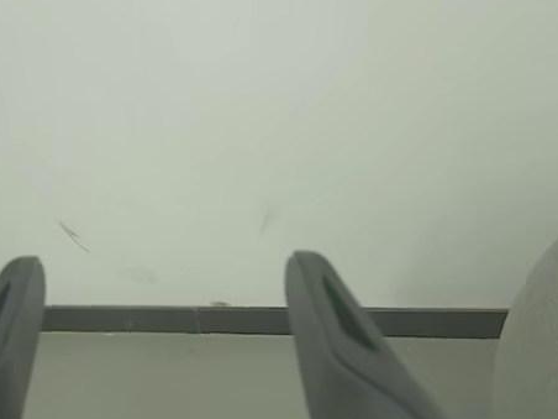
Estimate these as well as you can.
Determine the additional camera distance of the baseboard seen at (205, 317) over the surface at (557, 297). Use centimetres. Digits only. 37.0
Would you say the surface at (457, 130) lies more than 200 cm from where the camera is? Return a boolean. false
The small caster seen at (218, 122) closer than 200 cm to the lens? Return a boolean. not in this picture
